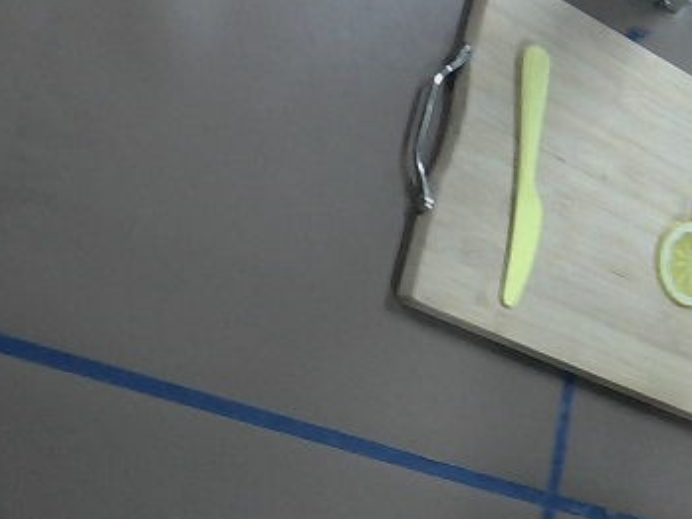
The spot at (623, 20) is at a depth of 25.3 in.
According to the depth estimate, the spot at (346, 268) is 21.5 in from the camera.
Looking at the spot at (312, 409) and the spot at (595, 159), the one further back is the spot at (595, 159).
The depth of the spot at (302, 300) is 21.1 in.
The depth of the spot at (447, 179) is 22.7 in.
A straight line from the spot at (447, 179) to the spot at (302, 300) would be 4.8 in long.
